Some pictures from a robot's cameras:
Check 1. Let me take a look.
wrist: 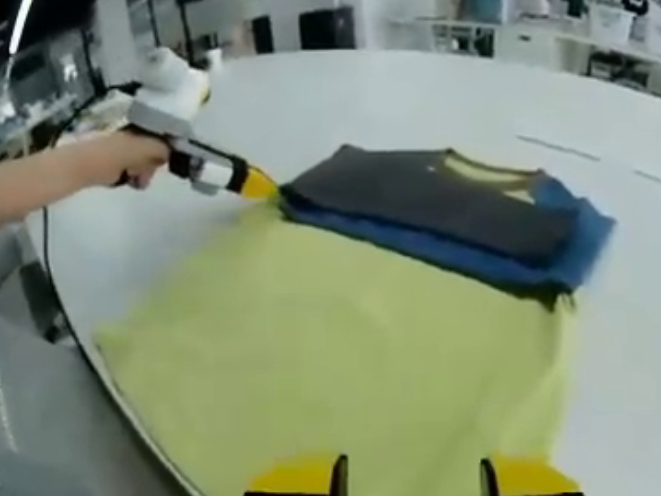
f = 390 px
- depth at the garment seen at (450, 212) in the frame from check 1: 362 millimeters
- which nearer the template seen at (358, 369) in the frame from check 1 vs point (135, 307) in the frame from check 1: the template seen at (358, 369) in the frame from check 1
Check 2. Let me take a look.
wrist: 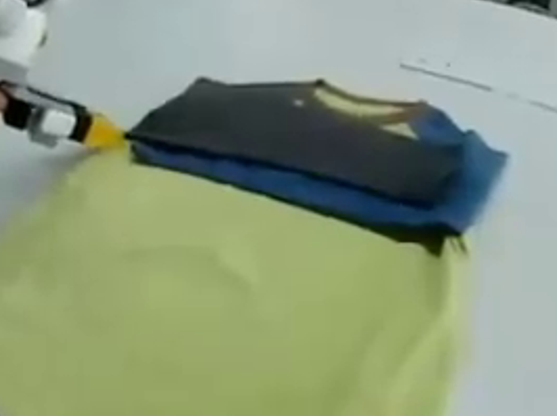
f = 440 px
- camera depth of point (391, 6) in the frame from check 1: 2620 millimeters
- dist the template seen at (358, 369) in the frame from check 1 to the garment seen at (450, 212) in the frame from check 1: 191 millimeters
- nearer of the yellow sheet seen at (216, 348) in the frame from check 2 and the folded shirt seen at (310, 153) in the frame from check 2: the yellow sheet
